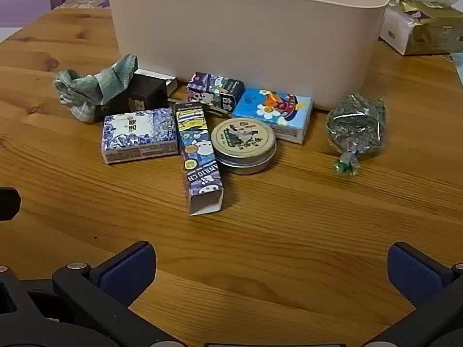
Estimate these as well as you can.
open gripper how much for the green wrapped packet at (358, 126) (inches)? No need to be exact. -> approximately 2 in
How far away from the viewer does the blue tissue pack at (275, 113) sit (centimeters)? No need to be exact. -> approximately 31 cm
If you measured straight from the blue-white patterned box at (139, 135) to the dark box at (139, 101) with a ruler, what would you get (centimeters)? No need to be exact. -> approximately 5 cm
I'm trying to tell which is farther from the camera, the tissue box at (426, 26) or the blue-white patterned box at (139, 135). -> the tissue box
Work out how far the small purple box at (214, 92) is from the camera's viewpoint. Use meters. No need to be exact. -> approximately 0.33 m
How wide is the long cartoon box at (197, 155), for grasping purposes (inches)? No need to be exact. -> approximately 1 in
